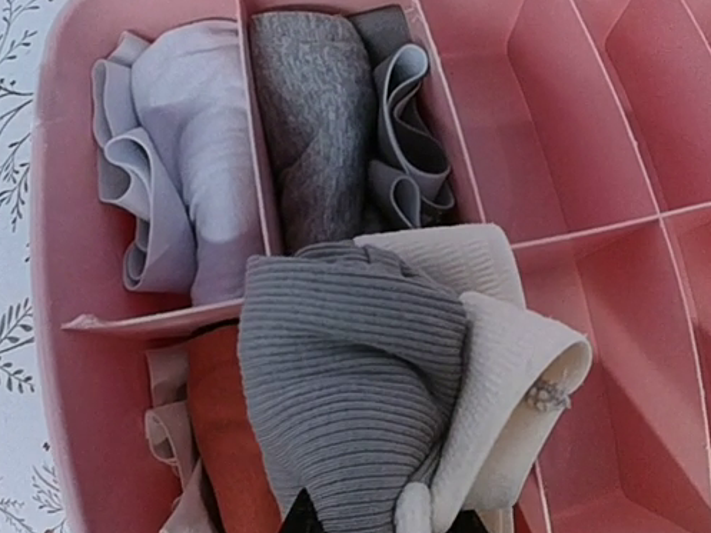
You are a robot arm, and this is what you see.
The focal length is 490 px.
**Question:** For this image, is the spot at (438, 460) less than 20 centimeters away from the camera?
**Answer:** Yes.

